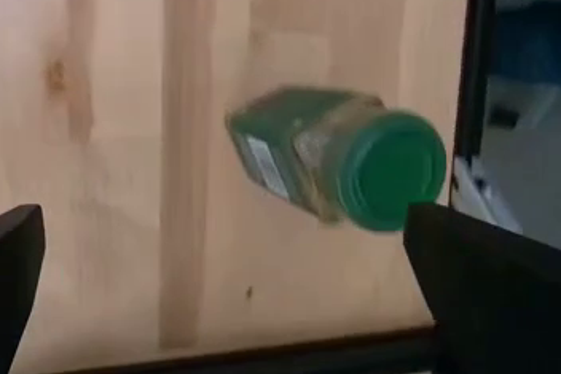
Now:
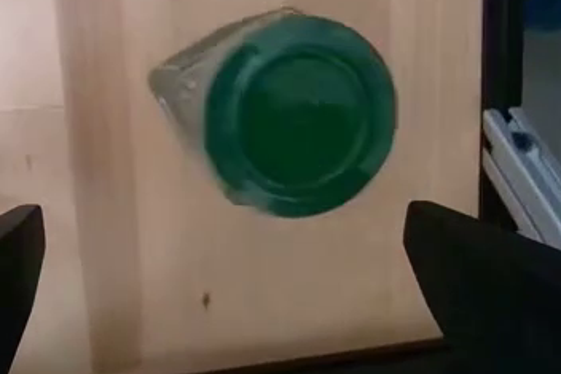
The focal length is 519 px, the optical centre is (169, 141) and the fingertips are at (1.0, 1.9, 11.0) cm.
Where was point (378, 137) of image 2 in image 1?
[434, 186]
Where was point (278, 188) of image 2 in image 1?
[372, 218]
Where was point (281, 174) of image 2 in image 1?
[379, 208]
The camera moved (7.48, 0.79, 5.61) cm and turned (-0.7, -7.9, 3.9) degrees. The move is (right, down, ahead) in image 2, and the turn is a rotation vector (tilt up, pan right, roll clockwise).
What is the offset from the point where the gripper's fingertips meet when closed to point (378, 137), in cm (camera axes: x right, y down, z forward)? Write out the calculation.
In image 1: (434, 186)
Lens distortion: small
Without the rotation = (434, 186) rotated by (0.7, 7.9, -3.9) degrees = (534, 161)
Shift in x = 534 − 378 = 156 px
Pixels from centre = 534 − 169 = 365 px
Depth = (focal length × move right − pixels from centre × move ahead) ÷ shift = (519 × 7.48 − 365 × 5.61) ÷ 156 = (3882.12 − 2047.65) ÷ 156 = 1834.47 ÷ 156 = 11.8 cm
Right of the camera = (x − centre x) × depth ÷ focal length = (378 − 169) × 11.8 ÷ 519 = 4.8 cm
Down from the camera = (y − centre y) × depth ÷ focal length = (137 − 141) × 11.8 ÷ 519 = -0.1 cm
From the fingertips = (right, down, depth) − fingertips = (4.8, -0.1, 11.8) − (1.0, 1.9, 11.0) = (3.8, -2.0, 0.8) cm
If I closed now, would that point be between the fingertips? maybe
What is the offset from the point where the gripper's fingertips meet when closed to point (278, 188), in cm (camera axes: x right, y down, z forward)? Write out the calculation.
In image 1: (372, 218)
Lens distortion: small
Without the rotation = (372, 218) rotated by (0.7, 7.9, -3.9) degrees = (464, 199)
Shift in x = 464 − 278 = 186 px
Pixels from centre = 464 − 169 = 295 px
Depth = (focal length × move right − pixels from centre × move ahead) ÷ shift = (519 × 7.48 − 295 × 5.61) ÷ 186 = (3882.12 − 1654.95) ÷ 186 = 2227.17 ÷ 186 = 12.0 cm
Right of the camera = (x − centre x) × depth ÷ focal length = (278 − 169) × 12.0 ÷ 519 = 2.5 cm
Down from the camera = (y − centre y) × depth ÷ focal length = (188 − 141) × 12.0 ÷ 519 = 1.1 cm
From the fingertips = (right, down, depth) − fingertips = (2.5, 1.1, 12.0) − (1.0, 1.9, 11.0) = (1.5, -0.8, 1.0) cm
If I closed now, would that point be between the fingertips? maybe
